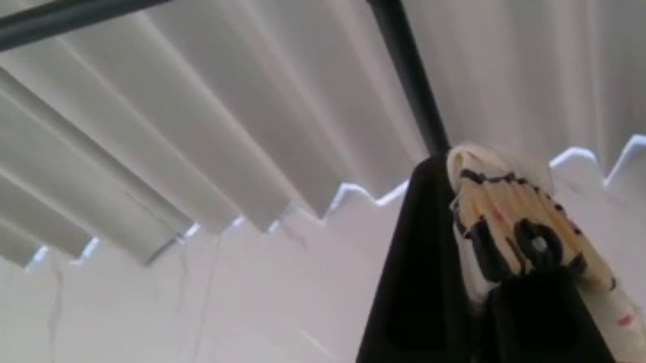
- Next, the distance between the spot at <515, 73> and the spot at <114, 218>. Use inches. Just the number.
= 46.0
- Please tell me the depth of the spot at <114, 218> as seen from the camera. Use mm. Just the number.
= 1708
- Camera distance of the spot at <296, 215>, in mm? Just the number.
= 1669
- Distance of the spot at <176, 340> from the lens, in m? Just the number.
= 1.611
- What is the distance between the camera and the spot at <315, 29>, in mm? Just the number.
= 1138
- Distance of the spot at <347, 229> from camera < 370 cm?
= yep
